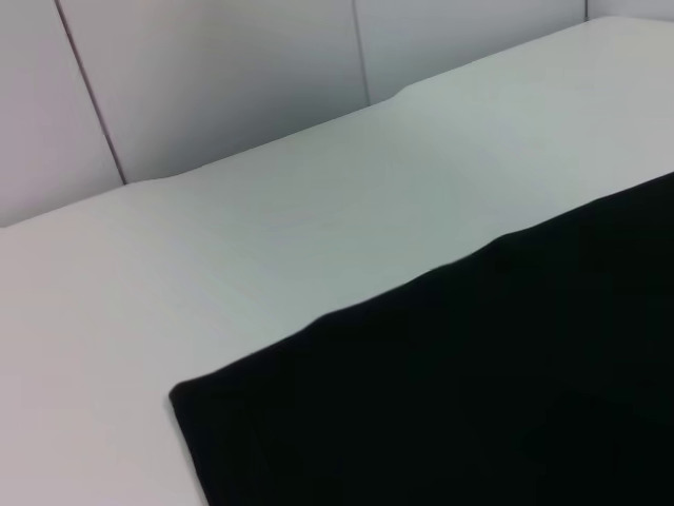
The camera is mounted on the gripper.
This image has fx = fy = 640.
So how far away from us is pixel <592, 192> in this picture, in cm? 55.3 cm from the camera.
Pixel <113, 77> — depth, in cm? It's 73.4 cm away.
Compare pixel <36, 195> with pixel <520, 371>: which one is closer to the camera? Pixel <520, 371> is closest.
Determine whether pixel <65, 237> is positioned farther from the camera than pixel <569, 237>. yes
